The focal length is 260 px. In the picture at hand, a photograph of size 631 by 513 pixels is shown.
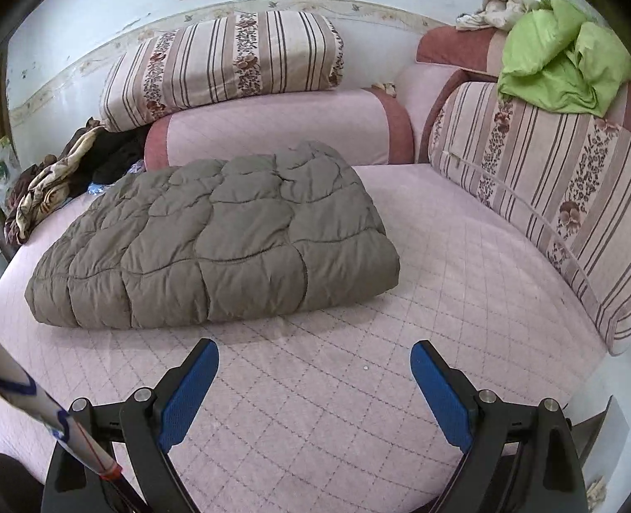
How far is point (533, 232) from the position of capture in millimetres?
374

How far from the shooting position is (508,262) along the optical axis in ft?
1.14

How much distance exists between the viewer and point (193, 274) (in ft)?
0.75

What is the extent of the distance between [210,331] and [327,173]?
262mm

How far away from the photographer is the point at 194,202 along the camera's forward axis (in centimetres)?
30.2

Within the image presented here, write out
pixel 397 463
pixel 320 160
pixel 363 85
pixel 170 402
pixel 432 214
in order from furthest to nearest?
pixel 363 85, pixel 432 214, pixel 320 160, pixel 397 463, pixel 170 402

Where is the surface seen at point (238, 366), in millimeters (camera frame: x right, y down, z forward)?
(-77, 110, 233)

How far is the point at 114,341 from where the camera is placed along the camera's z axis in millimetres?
237

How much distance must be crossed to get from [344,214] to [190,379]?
237 millimetres

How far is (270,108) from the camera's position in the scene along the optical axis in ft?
1.98

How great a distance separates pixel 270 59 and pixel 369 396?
747mm

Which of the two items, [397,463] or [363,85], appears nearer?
[397,463]

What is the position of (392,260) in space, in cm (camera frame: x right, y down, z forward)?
(8.2, 0.3, 26.3)

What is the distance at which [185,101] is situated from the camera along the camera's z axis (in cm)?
56.2

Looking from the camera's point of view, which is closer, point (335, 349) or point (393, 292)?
point (335, 349)

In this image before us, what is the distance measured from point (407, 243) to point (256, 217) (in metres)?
0.24

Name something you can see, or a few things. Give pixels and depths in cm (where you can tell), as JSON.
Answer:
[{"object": "green cloth", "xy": [564, 49]}, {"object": "pink quilted bed", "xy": [464, 274], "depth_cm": 33.2}, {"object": "grey-brown quilted padded garment", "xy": [219, 241], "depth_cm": 24.8}]

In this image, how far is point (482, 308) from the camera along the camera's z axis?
0.28 meters
